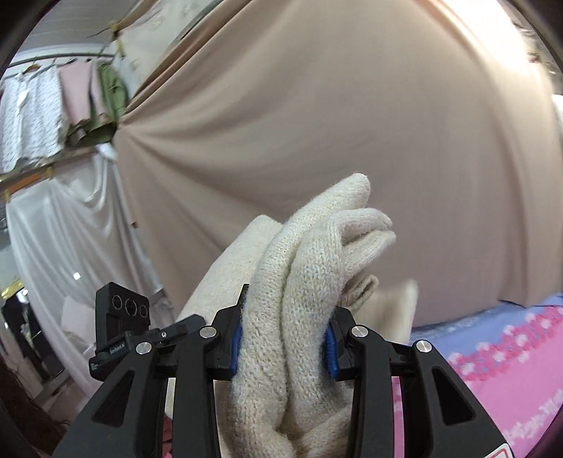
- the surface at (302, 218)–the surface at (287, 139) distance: 330 mm
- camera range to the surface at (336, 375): 64 mm
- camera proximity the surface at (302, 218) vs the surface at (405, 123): The surface at (302, 218)
